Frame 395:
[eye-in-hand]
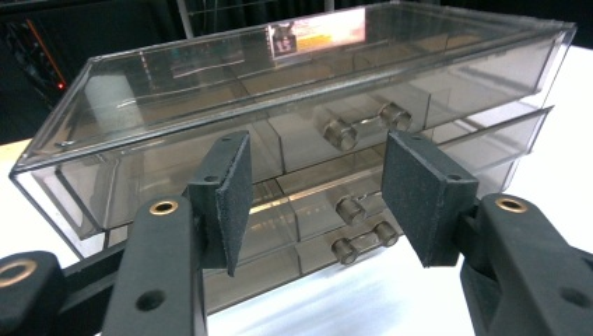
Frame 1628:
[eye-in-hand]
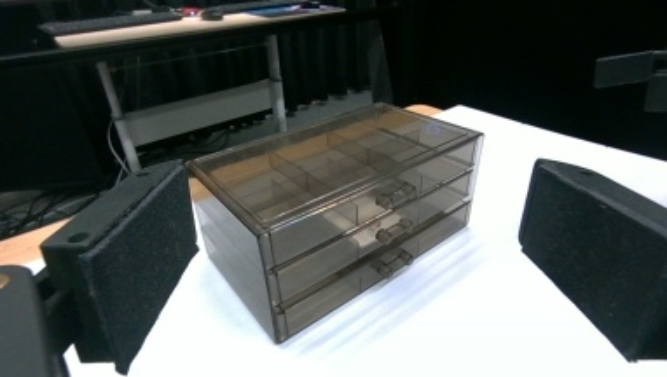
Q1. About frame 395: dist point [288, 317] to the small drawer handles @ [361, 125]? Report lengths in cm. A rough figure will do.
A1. roughly 10 centimeters

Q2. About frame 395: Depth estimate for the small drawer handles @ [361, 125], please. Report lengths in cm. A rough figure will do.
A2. I'd say 12 centimeters.

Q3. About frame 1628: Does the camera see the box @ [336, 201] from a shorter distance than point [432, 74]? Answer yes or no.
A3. Yes

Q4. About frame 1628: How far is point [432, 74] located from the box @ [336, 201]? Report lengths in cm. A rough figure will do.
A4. The distance is about 157 centimeters.

